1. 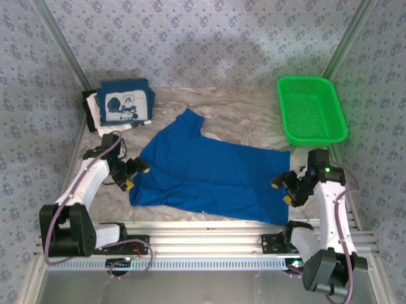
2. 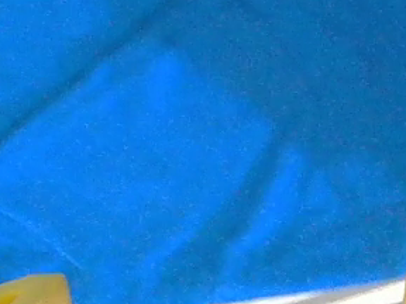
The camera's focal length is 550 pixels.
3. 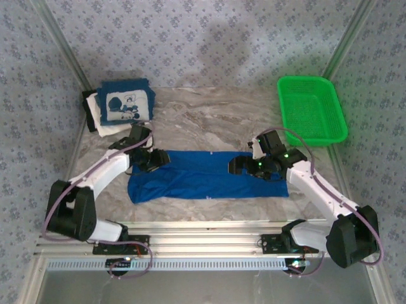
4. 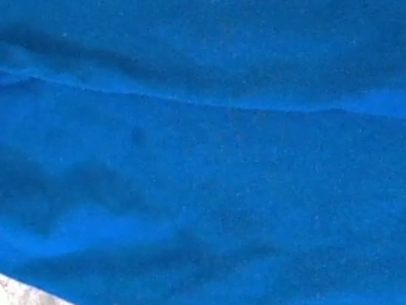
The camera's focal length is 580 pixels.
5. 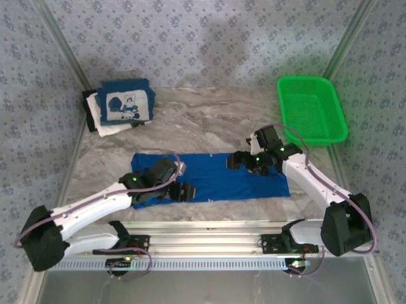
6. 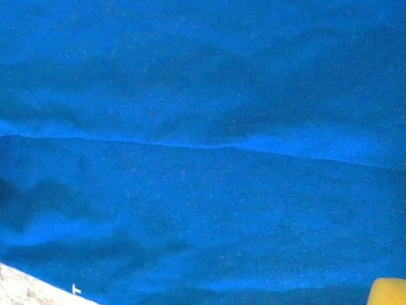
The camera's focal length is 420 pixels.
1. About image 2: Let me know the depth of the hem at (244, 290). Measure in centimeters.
27.8 centimeters
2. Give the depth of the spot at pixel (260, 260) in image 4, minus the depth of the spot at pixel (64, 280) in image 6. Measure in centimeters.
-3.7 centimeters
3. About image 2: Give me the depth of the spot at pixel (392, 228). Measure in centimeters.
21.6 centimeters
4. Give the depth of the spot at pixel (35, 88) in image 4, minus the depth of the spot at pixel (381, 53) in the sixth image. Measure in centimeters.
11.1 centimeters
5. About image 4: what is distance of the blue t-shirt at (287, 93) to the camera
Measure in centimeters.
20.8 centimeters
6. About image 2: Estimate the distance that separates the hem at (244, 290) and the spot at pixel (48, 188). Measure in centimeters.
11.9 centimeters
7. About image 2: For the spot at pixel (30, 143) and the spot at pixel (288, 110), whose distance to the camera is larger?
The spot at pixel (30, 143)
